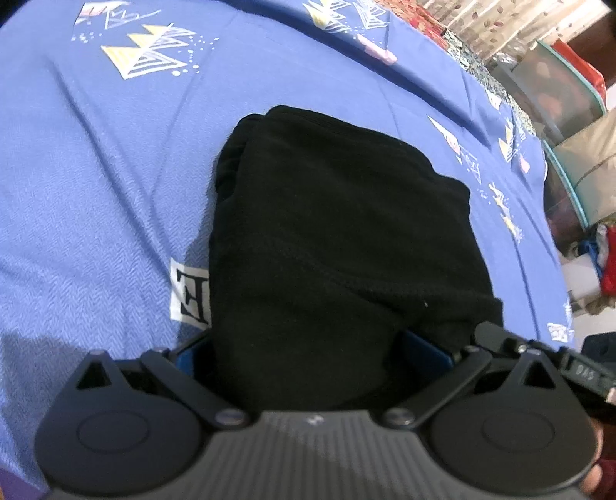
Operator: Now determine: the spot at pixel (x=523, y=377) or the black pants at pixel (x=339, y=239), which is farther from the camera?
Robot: The black pants at pixel (x=339, y=239), it's more distant.
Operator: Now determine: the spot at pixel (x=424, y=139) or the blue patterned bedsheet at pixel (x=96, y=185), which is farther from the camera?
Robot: The spot at pixel (x=424, y=139), it's more distant.
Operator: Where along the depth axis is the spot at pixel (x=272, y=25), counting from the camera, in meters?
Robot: It's roughly 0.313 m from the lens.
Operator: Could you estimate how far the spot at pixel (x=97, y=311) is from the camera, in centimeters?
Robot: 10.1 cm, roughly.
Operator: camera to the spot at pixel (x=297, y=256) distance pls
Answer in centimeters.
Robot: Roughly 12.4 cm.
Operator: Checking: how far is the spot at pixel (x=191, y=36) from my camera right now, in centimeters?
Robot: 21.4 cm from the camera.
